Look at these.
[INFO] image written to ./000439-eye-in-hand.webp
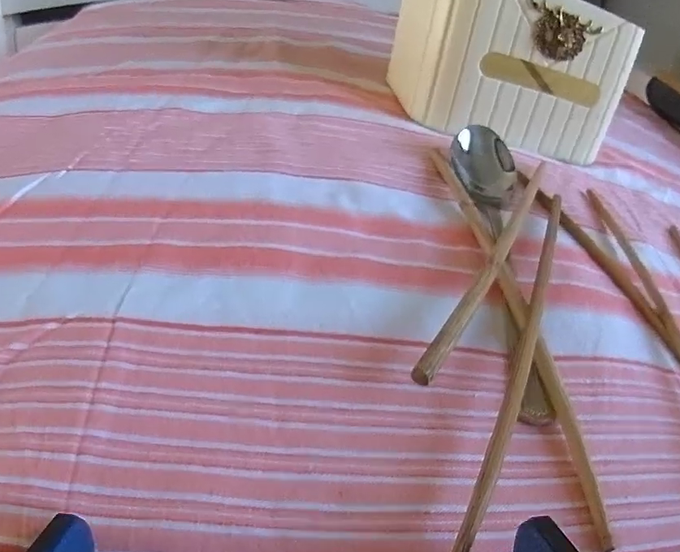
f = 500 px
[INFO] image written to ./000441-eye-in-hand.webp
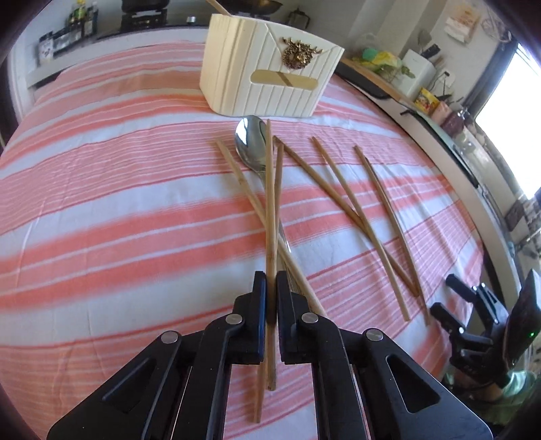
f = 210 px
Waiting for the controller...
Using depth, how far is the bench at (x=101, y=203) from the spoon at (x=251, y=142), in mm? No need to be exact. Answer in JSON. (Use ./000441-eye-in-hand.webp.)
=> {"value_mm": 145}
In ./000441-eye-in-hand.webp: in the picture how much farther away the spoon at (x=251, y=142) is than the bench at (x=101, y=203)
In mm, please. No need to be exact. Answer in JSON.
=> {"value_mm": 63}
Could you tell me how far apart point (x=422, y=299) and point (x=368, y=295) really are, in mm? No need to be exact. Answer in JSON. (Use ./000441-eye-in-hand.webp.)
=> {"value_mm": 83}
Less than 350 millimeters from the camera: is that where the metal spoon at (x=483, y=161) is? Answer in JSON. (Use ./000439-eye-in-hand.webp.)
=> {"value": true}
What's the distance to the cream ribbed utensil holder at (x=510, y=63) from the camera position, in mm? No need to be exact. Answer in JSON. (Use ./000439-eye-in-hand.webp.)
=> {"value_mm": 302}
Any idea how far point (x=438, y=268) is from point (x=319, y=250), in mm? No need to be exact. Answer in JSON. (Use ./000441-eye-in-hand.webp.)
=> {"value_mm": 188}
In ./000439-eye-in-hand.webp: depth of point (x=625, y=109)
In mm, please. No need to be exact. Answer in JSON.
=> {"value_mm": 592}
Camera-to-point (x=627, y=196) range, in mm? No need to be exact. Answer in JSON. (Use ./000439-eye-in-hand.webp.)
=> {"value_mm": 337}
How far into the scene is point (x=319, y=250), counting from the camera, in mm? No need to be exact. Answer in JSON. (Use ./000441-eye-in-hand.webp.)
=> {"value_mm": 161}
